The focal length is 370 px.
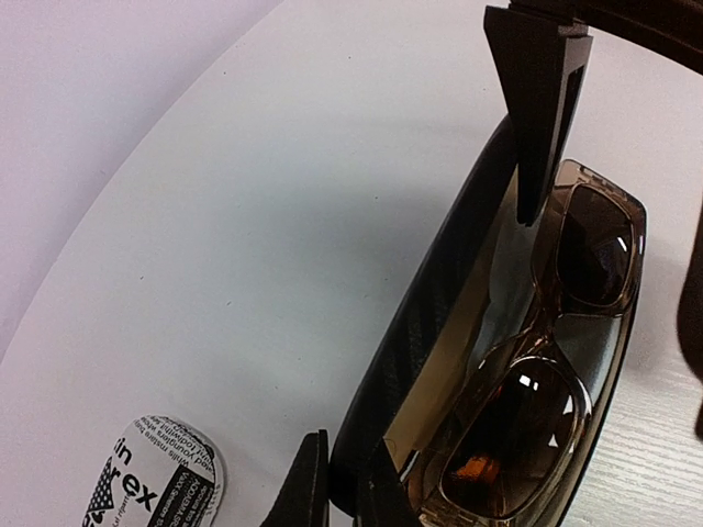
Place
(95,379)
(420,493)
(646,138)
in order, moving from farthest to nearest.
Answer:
(95,379)
(646,138)
(420,493)

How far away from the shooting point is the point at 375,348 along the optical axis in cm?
17.4

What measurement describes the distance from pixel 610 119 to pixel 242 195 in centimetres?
26.6

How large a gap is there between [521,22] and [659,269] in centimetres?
14.5

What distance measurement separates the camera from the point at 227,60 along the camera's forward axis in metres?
0.45

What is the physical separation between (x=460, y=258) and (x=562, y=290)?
55 millimetres

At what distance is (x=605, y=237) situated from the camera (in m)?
0.11

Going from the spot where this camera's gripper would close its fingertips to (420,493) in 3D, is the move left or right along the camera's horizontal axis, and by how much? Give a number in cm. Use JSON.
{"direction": "right", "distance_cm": 2.4}

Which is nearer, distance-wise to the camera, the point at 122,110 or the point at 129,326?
the point at 129,326

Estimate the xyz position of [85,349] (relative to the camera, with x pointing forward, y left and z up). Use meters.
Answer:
(0.251, 0.210, -0.076)

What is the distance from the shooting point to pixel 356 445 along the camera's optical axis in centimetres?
7.4

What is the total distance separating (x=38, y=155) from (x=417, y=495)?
0.48 metres

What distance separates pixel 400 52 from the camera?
0.31 m

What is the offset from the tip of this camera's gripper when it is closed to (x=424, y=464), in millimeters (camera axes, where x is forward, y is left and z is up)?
(6, -25, -10)

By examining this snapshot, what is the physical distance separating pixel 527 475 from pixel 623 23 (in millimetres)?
141

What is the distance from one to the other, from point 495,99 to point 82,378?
37.4cm

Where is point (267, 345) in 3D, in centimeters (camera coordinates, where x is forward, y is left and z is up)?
(19.5, 4.0, -4.8)

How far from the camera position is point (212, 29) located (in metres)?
0.47

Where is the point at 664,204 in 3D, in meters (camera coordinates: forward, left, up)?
(0.150, -0.176, 0.028)

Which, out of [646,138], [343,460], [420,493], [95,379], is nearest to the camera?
[343,460]

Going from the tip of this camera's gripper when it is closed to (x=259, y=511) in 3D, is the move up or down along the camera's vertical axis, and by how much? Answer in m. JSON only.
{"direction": "down", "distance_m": 0.068}

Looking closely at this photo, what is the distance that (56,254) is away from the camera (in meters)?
0.37

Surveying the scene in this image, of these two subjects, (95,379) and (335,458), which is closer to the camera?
(335,458)

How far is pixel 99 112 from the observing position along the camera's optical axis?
37.5 cm

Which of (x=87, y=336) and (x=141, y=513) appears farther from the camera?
(x=87, y=336)

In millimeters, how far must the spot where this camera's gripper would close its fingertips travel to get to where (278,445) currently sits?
85

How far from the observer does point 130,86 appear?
399 millimetres
